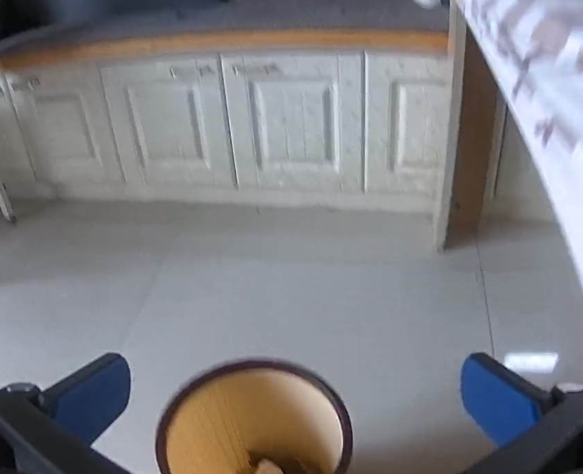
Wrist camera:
Q1. Which is closer to the camera if you compare the spot at pixel (x=122, y=208) and the spot at pixel (x=543, y=256)?
A1. The spot at pixel (x=543, y=256).

Q2. Please report the distance between the lens and the spot at pixel (x=566, y=125).
A2. Approximately 0.21 m.

Q3. Need depth of the spot at pixel (x=517, y=314) from the camera.
A3. Approximately 1.03 m.

Q4. Tell me if the spot at pixel (x=97, y=144) is nearer to the camera than 2 m. Reply YES or NO.
A4. YES.

